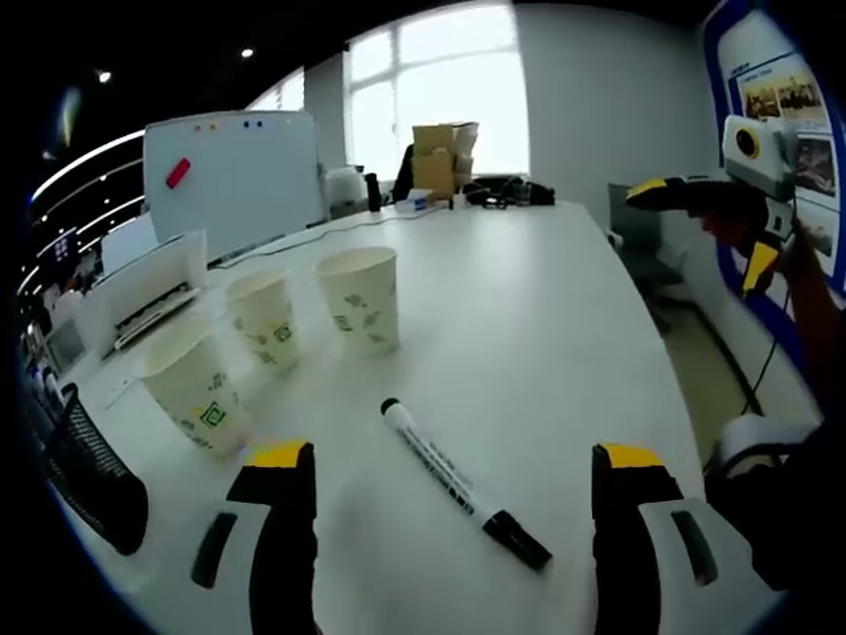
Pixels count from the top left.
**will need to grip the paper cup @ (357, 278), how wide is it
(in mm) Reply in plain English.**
The paper cup @ (357, 278) measures 56 millimetres across.

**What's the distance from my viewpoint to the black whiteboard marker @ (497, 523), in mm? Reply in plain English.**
The depth of the black whiteboard marker @ (497, 523) is 96 millimetres.

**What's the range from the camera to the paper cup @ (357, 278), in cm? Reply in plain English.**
The paper cup @ (357, 278) lies at roughly 19.2 centimetres from the camera.

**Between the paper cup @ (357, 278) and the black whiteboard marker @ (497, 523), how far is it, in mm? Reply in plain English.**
A string stretched from the black whiteboard marker @ (497, 523) to the paper cup @ (357, 278) would measure 175 millimetres.

